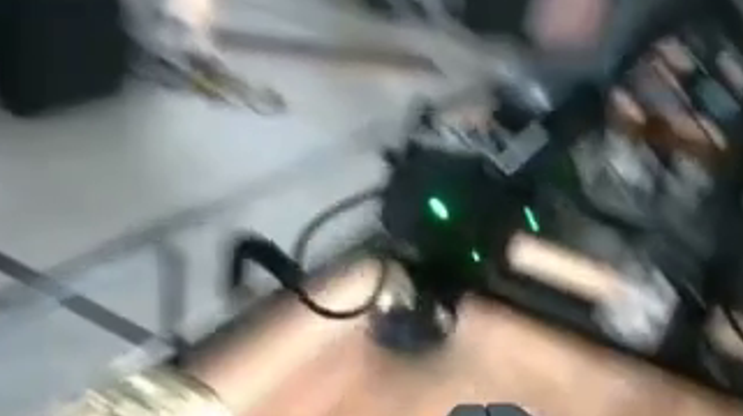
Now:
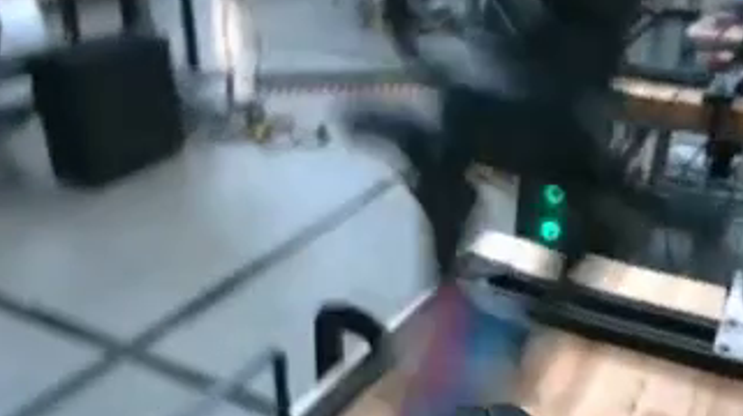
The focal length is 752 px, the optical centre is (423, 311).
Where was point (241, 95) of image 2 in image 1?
[197, 47]
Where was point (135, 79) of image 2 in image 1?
[87, 11]
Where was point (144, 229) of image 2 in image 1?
[77, 165]
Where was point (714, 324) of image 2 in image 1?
[603, 302]
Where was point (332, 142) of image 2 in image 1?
[285, 110]
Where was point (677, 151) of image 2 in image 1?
[610, 156]
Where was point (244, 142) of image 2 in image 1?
[191, 93]
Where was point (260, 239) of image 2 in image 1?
[193, 191]
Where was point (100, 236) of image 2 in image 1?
[30, 165]
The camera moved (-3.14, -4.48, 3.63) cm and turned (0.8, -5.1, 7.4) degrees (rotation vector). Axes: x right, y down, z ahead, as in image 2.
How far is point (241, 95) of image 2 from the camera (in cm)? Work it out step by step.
Same point in image 1: (197, 47)
Lens distortion: small
Corrected for the turn = (197, 47) rotated by (-0.8, 5.1, -7.4) degrees = (239, 91)
Shift in y = 91 - 95 = -4 px, too small to triangulate
Depth ≈ 486.7 cm
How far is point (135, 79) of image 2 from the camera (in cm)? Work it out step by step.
Same point in image 1: (87, 11)
Lens distortion: small
Corrected for the turn = (87, 11) rotated by (-0.8, 5.1, -7.4) degrees = (133, 73)
Shift in y = 73 - 79 = -6 px, too small to triangulate
Depth ≈ 356.8 cm
